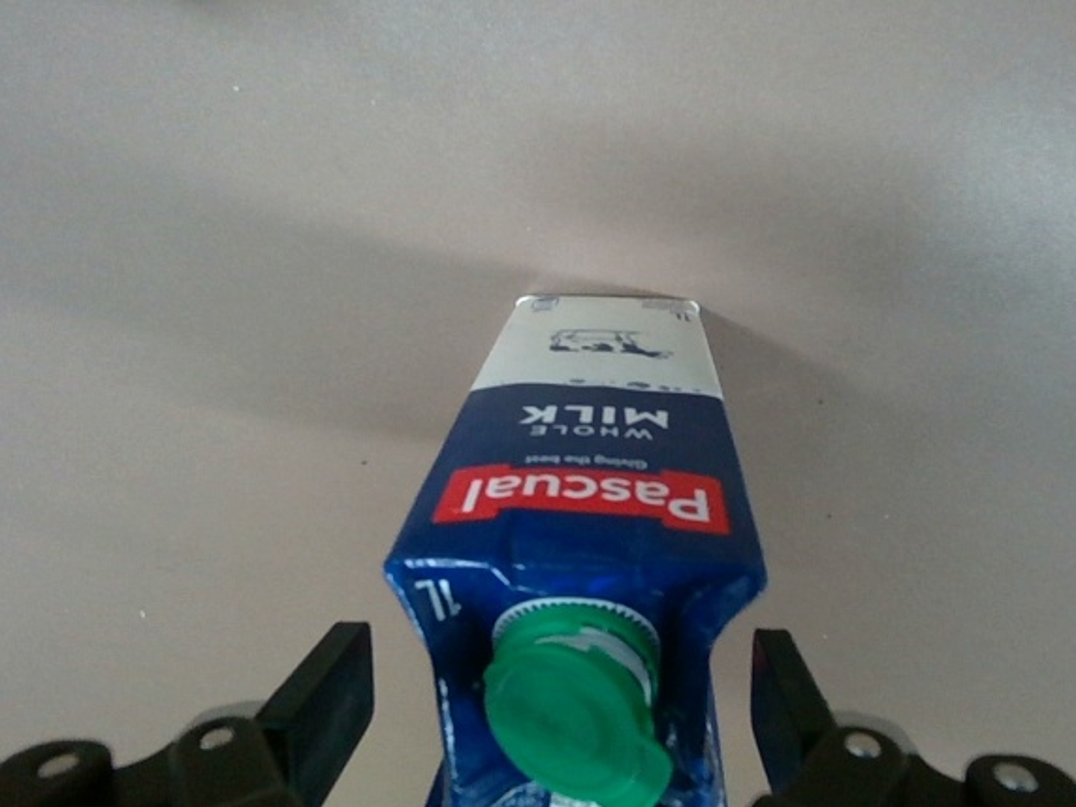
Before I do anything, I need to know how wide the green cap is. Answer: Probably around 0.026 m.
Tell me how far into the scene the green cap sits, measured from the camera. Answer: Around 0.112 m.
